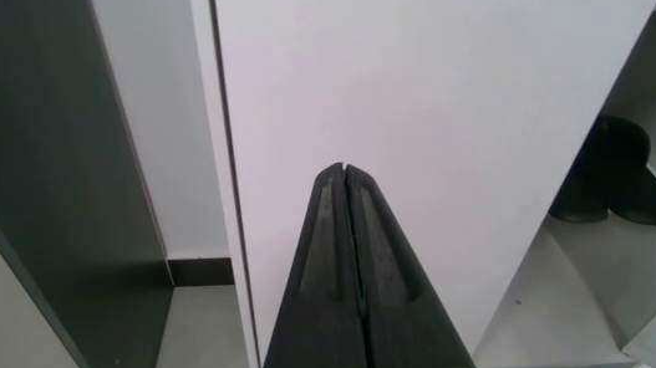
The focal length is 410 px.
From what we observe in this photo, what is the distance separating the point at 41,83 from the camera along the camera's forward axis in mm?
359

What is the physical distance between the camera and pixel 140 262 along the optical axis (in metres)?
0.577

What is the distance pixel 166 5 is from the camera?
46.6 cm

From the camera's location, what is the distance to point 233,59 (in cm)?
24.0

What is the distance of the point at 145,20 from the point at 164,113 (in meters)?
0.120

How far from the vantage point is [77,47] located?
1.386 feet

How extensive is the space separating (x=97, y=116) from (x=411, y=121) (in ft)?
1.236

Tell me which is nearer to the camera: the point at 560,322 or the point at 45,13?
the point at 45,13

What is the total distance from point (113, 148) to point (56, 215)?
14.8 centimetres

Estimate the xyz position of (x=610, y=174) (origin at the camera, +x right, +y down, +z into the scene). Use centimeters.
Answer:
(30.7, -1.0, 45.3)

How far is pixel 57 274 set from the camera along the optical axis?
1.229 ft

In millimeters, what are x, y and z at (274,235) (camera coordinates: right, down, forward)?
(-45, 43, 336)

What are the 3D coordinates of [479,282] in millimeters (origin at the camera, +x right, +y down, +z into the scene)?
(142, 93, 384)

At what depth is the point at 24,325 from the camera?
0.369 m

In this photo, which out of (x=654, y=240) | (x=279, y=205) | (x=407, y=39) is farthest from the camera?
(x=654, y=240)

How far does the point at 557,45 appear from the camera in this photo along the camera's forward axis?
0.825ft

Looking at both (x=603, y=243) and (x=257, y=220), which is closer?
(x=257, y=220)

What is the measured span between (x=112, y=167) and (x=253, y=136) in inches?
12.26

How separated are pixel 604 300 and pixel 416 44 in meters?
0.515

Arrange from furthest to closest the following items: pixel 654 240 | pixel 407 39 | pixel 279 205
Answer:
pixel 654 240, pixel 279 205, pixel 407 39

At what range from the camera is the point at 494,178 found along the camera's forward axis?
309 millimetres

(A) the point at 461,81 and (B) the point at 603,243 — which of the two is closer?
(A) the point at 461,81

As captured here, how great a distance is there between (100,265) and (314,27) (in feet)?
1.270
